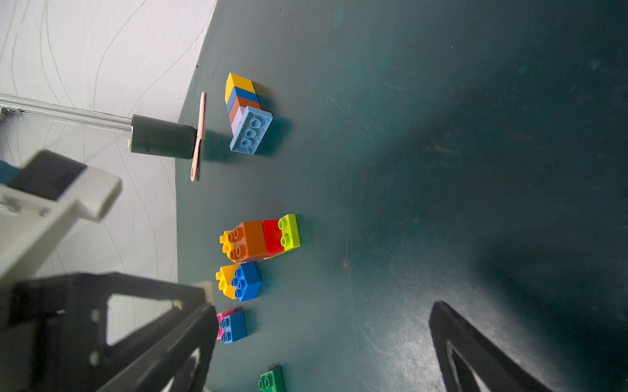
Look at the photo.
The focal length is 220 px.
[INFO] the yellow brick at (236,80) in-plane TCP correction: left 11.3cm, up 8.3cm
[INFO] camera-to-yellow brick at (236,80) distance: 29.9cm
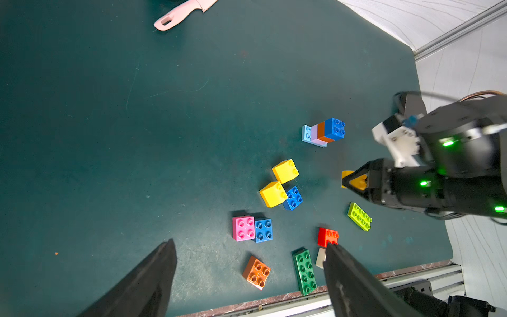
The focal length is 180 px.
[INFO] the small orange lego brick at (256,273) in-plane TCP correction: right 0.8cm, down 19.2cm
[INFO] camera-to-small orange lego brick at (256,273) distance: 27.7cm
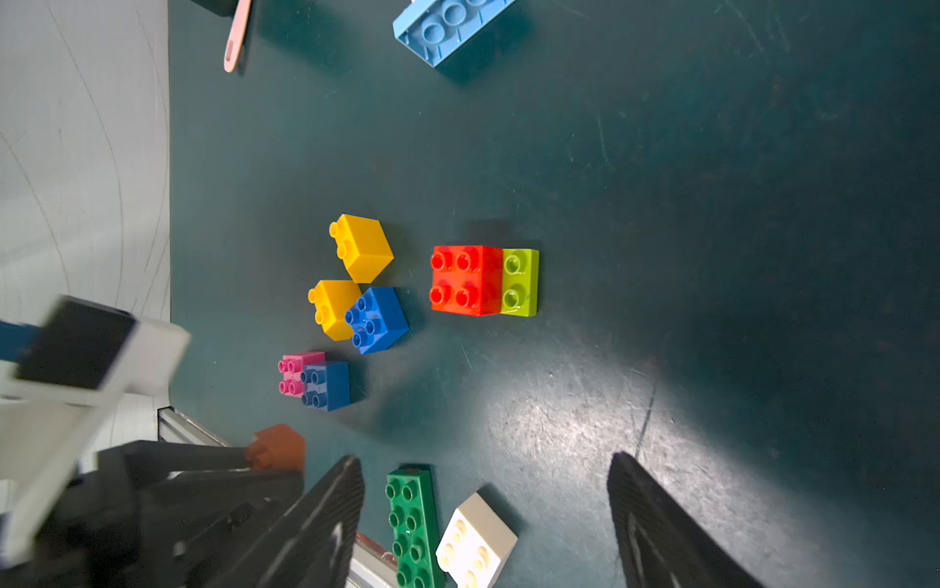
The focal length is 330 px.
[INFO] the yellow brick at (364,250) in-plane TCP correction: left 7.5cm, up 1.2cm
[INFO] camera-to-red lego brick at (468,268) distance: 16.7cm
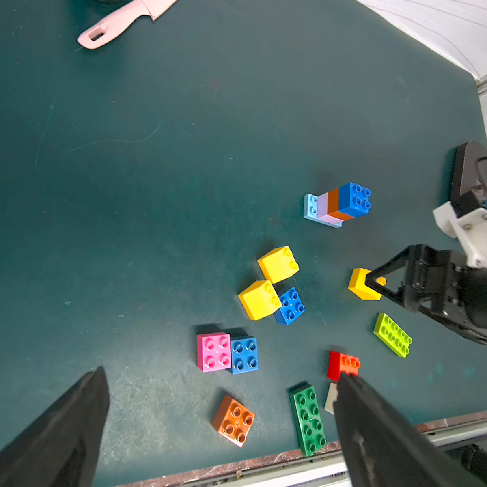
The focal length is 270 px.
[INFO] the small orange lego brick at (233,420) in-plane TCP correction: right 1.1cm, down 19.1cm
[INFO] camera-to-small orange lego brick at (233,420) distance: 27.6cm
